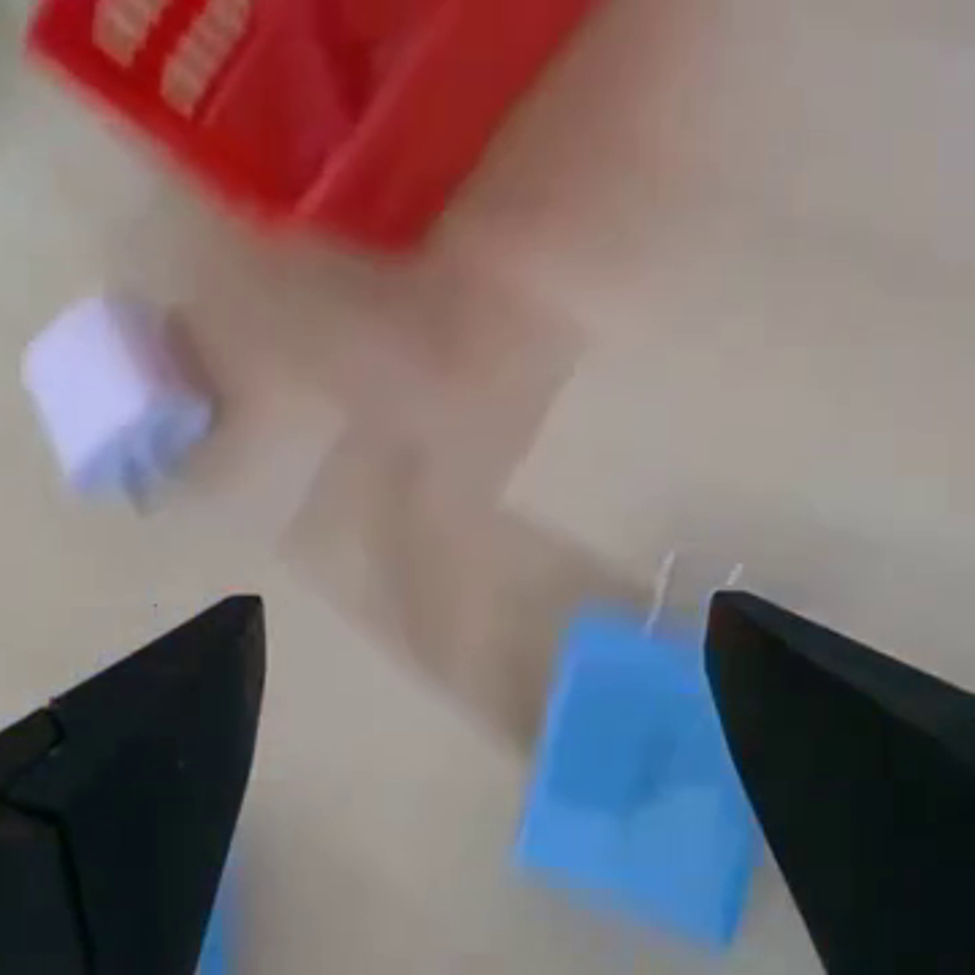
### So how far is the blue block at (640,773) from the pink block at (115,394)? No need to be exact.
16 cm or so.

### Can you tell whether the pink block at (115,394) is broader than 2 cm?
yes

